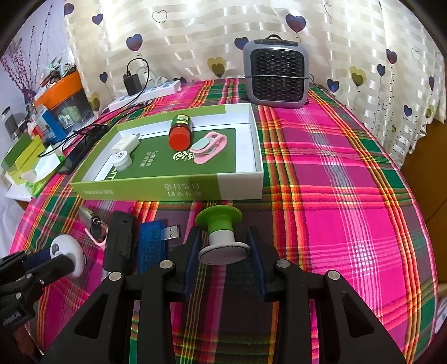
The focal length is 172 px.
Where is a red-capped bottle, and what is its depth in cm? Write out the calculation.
Pixel: (180, 131)
Opposite edges: (168, 132), (191, 132)
Span in the image = 191 - 168 = 23 px
Physical span ≈ 2.9 cm
Depth = focal length × physical span / span in the image = 172 × 2.9 / 23 = 21.7 cm
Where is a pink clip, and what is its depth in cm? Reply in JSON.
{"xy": [208, 147], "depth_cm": 19.0}
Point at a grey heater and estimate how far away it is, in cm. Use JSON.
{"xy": [277, 75], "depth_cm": 23.5}
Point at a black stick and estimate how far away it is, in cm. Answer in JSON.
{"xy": [118, 241], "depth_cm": 11.8}
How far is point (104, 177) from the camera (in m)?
0.21
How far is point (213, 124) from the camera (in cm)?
25.2
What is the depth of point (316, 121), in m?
0.25
